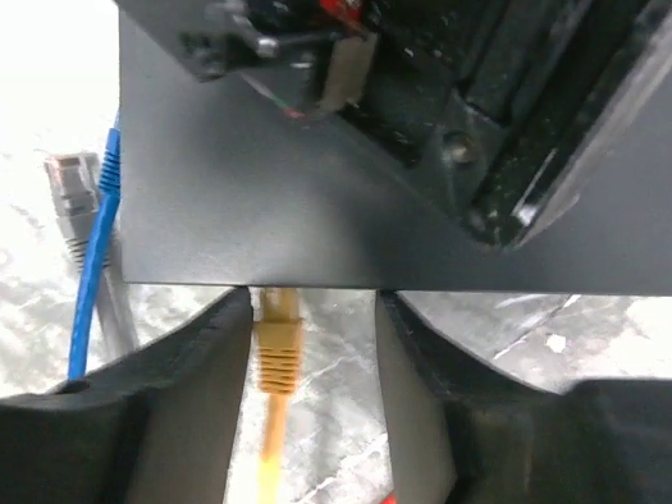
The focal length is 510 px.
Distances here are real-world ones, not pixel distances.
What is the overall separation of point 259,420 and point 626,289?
0.436 feet

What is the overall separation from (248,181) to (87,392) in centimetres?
8.5

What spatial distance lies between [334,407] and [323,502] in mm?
41

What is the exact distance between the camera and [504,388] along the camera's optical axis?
77 mm

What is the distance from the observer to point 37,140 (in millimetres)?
182

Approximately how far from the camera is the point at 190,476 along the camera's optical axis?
0.081 m

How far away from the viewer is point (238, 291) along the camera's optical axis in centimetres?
13.6

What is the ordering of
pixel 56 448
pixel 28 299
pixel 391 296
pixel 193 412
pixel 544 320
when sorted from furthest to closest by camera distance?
pixel 28 299, pixel 544 320, pixel 391 296, pixel 193 412, pixel 56 448

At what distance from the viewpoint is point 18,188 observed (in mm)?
188

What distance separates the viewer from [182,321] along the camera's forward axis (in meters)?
0.188

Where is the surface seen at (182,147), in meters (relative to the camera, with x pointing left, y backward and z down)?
(0.045, -0.147, -0.031)

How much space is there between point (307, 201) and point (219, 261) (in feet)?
0.110

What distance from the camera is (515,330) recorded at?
16.8 centimetres

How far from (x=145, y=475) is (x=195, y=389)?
0.069 feet

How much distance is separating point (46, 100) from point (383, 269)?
0.449ft

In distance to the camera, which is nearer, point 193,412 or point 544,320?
point 193,412

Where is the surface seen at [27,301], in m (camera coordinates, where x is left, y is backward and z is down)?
(0.123, -0.198, 0.020)

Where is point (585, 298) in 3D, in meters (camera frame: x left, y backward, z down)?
(-0.080, -0.162, 0.015)

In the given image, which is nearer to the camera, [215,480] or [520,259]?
[215,480]

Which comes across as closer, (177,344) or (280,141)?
(177,344)

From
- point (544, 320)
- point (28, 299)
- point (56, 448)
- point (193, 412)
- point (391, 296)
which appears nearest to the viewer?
point (56, 448)

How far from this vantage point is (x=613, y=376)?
17.1 centimetres

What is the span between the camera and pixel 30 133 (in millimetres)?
182
